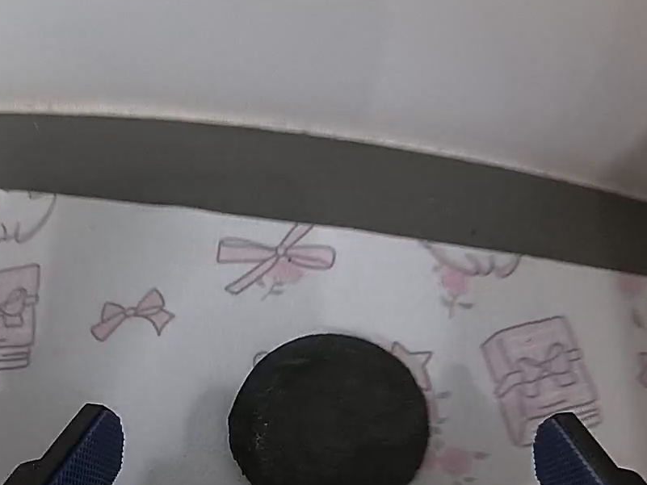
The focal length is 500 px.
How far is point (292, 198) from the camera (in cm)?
18.1
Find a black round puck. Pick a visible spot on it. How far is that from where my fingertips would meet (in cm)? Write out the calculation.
Where the fingertips would meet: pixel (331, 408), depth ~ 12.9 cm
Black round puck: pixel (330, 428), depth ~ 12.5 cm
Ahead = object depth - fingertip depth = 12.5 - 12.9 = -0.4 cm
Right of the fingertips ~ 0.0 cm
Down from the fingertips ~ 0.4 cm
Distance = sqrt(ahead**2 + right**2 + down**2) = sqrt((-0.4)**2 + 0.0**2 + 0.4**2) = 0.6 cm
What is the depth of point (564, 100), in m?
0.164
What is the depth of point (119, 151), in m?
0.192
